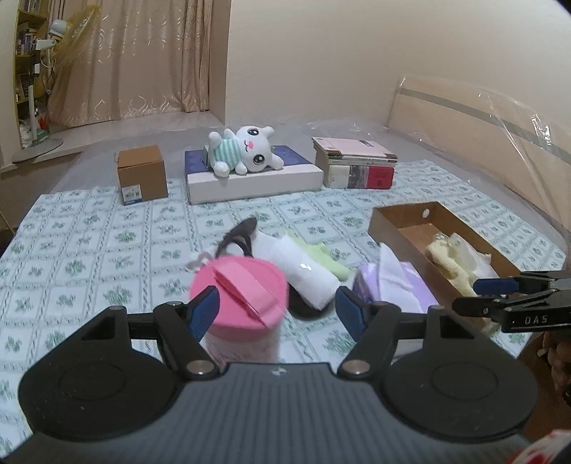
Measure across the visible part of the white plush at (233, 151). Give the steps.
Real size: about 15.9 cm
Edge pixels: (208, 155), (271, 146)
Apparent size = sqrt((271 - 208)^2 + (155 - 146)^2) = 64 px
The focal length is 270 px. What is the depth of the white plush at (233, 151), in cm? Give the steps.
Depth = focal length * real size / apparent size = 270 * 15.9 / 64 = 67.1 cm
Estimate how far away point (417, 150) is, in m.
1.324
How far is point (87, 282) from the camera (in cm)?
36.6
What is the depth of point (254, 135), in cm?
63.5
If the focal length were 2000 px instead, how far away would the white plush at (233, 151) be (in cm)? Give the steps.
Depth = focal length * real size / apparent size = 2000 * 15.9 / 64 = 496.9 cm
